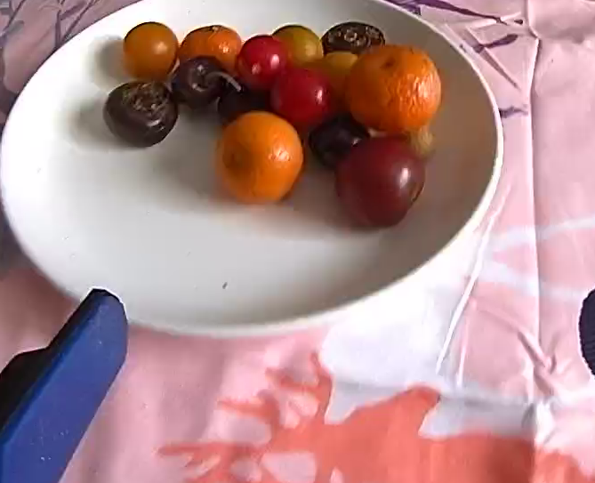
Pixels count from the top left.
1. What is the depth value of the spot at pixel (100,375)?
~0.108 meters
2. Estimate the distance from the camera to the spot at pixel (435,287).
~0.235 meters
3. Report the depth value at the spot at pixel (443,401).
~0.204 meters
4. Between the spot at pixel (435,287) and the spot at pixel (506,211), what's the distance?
~0.059 meters
